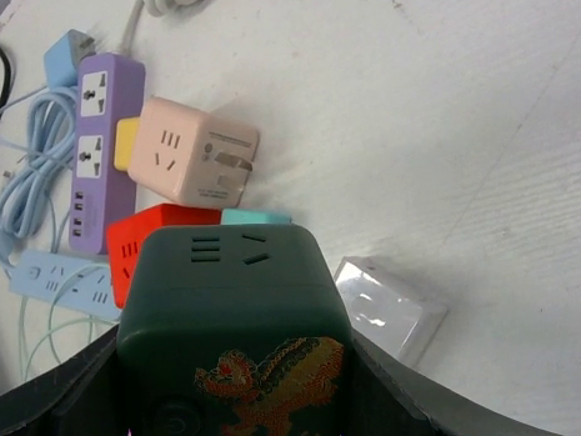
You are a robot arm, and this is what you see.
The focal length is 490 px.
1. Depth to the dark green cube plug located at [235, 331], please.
0.109 metres
